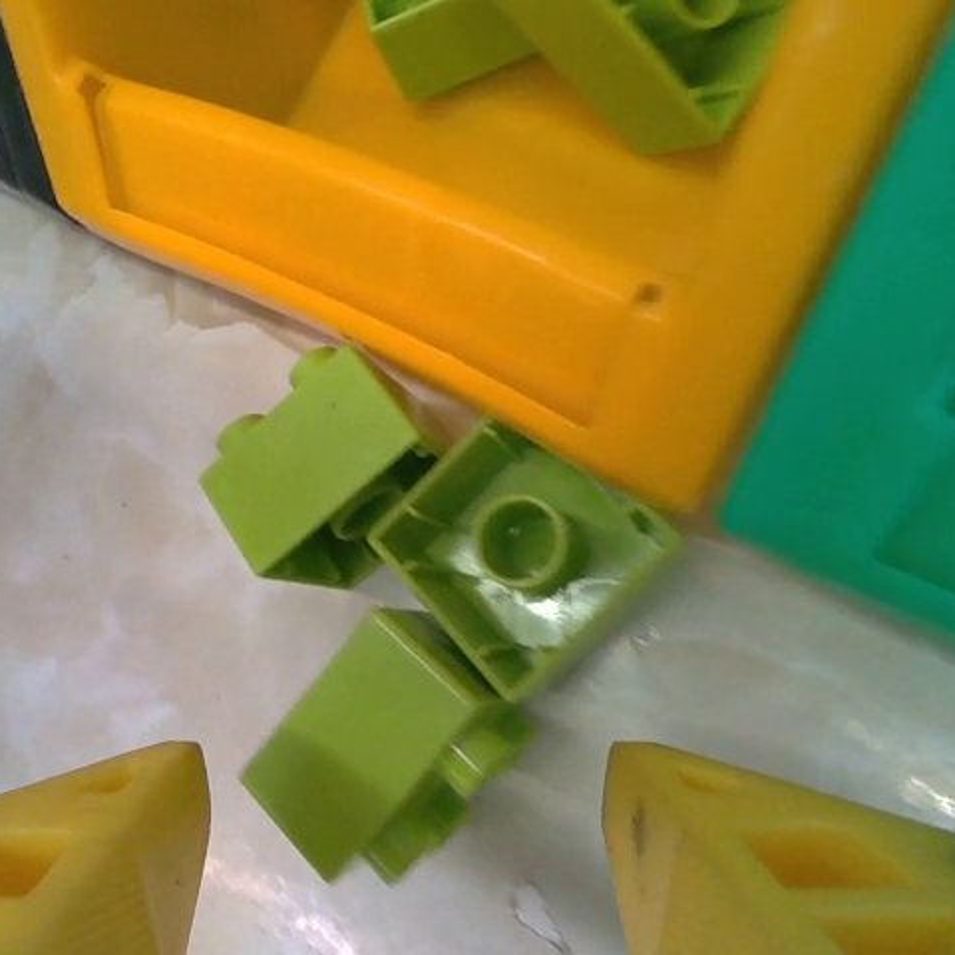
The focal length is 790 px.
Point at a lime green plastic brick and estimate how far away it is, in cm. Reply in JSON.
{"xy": [373, 770], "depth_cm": 10.2}
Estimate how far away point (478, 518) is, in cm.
11.4
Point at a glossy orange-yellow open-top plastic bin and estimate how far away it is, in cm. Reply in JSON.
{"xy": [603, 293], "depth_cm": 8.6}
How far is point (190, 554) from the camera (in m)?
0.155
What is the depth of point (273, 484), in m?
0.114
